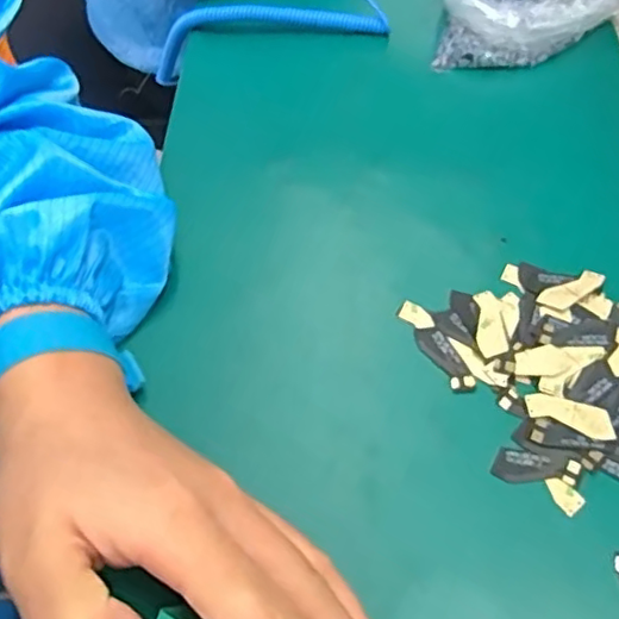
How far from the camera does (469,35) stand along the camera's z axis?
43.1 cm

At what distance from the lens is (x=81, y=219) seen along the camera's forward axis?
30.0 cm

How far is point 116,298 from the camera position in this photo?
334 mm

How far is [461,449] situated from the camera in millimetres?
316

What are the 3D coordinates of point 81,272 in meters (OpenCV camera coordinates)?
(-0.104, -0.019, 0.309)

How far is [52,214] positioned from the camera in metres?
0.292

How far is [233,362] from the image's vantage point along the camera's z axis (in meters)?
0.338

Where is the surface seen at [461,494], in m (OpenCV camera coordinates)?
(0.063, 0.074, 0.307)

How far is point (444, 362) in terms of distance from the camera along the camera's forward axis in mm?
335

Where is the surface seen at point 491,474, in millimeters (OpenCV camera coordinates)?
(77, 67, 311)

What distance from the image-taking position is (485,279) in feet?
1.171

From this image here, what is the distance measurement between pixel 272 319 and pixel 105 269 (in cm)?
8.6

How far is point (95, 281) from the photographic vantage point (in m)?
0.317

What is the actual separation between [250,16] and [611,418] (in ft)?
1.107
